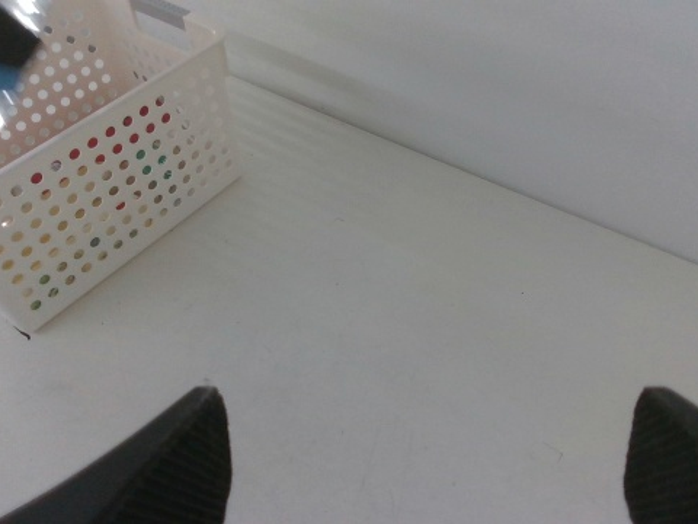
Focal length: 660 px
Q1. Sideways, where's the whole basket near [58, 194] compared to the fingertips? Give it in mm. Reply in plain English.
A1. About 246 millimetres left, I think.

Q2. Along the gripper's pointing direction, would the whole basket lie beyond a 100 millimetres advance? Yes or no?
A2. yes

